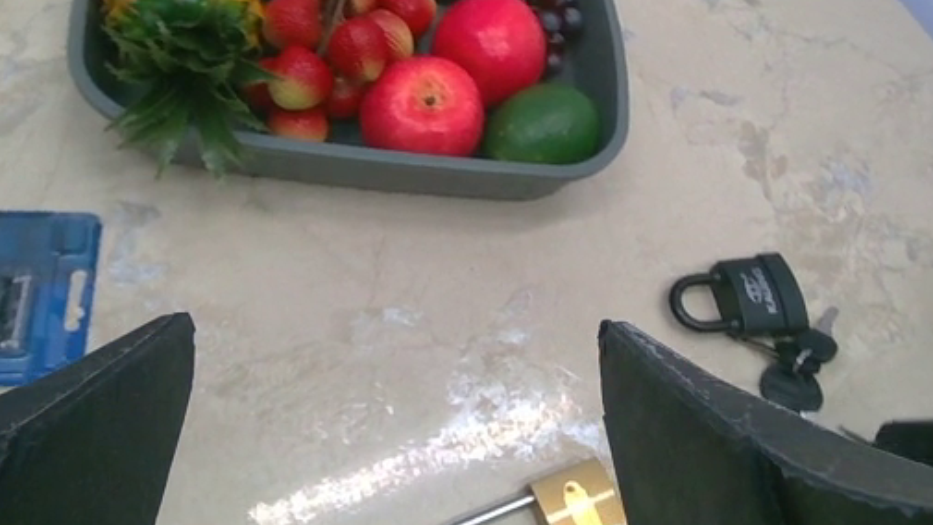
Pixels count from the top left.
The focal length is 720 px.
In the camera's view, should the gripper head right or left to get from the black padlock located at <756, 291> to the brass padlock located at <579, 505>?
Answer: Left
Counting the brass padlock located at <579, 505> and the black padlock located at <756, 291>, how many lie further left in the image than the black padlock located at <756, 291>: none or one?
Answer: One
